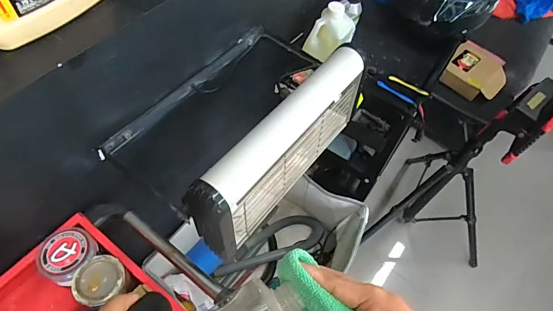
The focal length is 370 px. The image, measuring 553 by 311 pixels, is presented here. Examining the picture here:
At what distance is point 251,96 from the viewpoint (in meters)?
0.914

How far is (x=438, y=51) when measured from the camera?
99.2 centimetres

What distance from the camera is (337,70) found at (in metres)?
0.649

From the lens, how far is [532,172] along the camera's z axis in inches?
68.02

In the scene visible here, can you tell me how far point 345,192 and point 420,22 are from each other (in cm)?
66.7

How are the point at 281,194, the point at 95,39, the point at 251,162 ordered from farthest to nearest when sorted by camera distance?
the point at 281,194 > the point at 251,162 > the point at 95,39

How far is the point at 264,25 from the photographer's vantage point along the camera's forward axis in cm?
79.9

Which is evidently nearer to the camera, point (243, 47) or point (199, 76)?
point (199, 76)

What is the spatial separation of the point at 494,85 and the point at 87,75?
1444mm

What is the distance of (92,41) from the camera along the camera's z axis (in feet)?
1.661

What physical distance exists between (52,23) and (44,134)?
6.22 inches

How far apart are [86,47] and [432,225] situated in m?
1.437

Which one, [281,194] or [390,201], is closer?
[281,194]

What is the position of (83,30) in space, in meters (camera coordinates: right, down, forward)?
(-0.265, -0.172, 0.504)

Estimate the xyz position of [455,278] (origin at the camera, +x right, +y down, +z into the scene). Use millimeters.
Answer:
(751, 514, 1539)

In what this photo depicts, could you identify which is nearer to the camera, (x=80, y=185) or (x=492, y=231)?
(x=80, y=185)

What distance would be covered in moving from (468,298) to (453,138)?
26.27 inches

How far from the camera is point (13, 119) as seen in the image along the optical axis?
49.3 centimetres

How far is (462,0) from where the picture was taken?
897mm

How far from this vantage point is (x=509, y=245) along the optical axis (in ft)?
5.346

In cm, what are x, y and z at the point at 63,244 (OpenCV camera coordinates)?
(-34.3, 14.4, 59.0)

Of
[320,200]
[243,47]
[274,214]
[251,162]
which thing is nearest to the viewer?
[251,162]

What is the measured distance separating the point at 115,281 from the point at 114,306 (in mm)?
310
